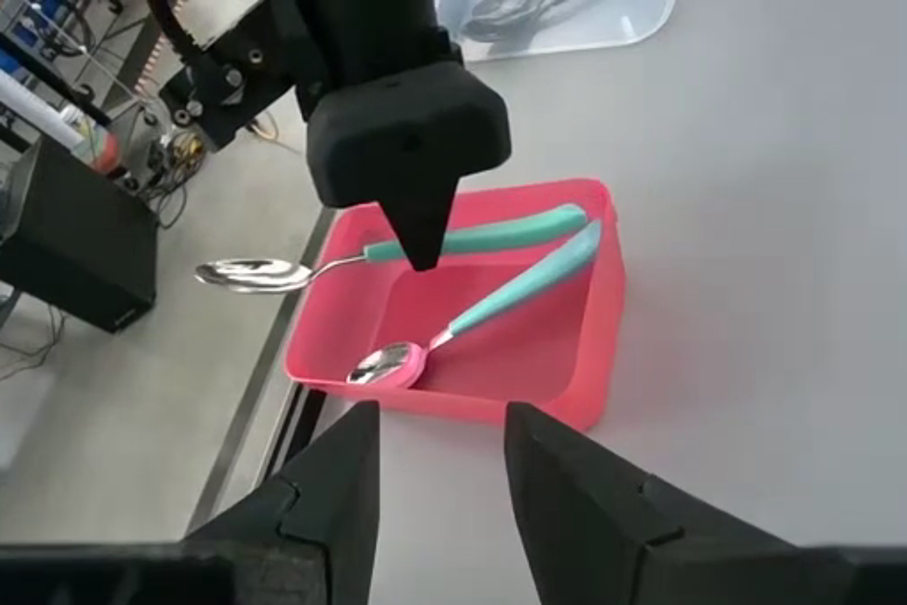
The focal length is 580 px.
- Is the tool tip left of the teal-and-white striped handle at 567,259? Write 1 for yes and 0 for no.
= 1
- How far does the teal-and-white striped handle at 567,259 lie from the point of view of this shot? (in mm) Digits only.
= 309
